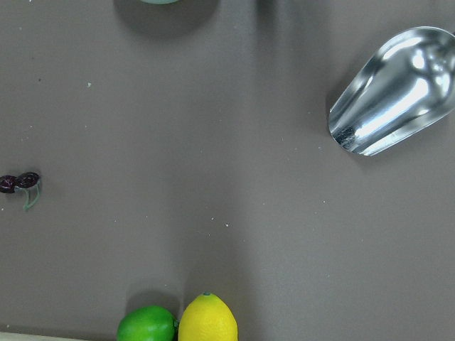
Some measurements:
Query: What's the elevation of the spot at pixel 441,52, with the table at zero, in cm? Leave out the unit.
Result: 3.1
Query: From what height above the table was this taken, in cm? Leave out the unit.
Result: 39.3
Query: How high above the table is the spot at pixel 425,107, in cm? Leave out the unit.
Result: 2.4
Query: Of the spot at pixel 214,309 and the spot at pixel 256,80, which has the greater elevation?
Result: spot at pixel 214,309
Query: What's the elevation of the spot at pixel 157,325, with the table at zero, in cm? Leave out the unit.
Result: 4.1
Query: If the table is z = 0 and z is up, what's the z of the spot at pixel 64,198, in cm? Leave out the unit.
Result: 0.0
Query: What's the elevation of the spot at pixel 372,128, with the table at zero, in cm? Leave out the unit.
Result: 1.9
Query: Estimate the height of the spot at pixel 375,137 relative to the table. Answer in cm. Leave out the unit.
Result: 1.8
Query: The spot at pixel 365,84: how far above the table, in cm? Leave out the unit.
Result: 2.5
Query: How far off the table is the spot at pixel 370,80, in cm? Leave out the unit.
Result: 2.6
